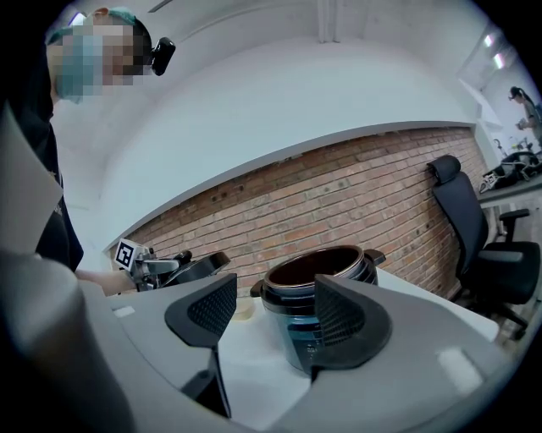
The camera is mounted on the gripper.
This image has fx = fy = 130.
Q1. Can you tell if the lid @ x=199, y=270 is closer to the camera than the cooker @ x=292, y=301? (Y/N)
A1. N

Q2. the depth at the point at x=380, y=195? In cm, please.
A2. roughly 58 cm

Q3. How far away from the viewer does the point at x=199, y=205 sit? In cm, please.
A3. roughly 78 cm

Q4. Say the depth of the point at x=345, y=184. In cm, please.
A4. roughly 62 cm

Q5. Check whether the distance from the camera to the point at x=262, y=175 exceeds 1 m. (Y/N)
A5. N

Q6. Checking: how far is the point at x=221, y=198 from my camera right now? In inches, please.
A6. roughly 30 in

